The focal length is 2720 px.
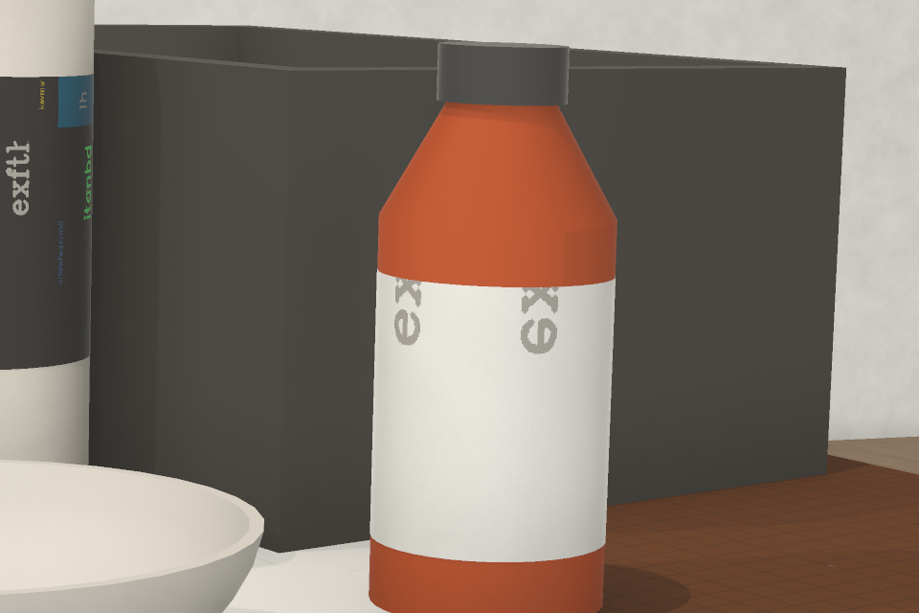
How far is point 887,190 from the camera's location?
484.8cm

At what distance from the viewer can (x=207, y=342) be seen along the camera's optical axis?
69.6cm

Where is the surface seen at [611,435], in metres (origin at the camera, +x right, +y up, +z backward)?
(0.042, -0.035, -0.746)

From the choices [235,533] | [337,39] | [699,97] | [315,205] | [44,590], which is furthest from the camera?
[337,39]

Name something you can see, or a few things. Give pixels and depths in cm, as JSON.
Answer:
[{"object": "bottle", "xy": [493, 351], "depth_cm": 60.1}]

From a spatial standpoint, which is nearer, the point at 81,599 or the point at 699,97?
the point at 81,599

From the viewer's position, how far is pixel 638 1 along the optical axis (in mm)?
4611

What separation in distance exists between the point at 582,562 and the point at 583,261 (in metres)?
0.07

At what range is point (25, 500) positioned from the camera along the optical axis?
600mm

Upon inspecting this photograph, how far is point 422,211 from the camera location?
60.5 cm

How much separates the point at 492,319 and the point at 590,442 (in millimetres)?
39

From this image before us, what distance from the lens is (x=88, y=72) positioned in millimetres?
711

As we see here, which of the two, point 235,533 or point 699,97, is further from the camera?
point 699,97

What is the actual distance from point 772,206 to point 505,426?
0.20 meters

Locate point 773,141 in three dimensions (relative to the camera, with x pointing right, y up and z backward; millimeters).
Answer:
(89, 47, -773)

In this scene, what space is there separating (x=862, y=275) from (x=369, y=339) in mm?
4229

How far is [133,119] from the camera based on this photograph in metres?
0.72

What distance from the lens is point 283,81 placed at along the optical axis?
66.4 centimetres
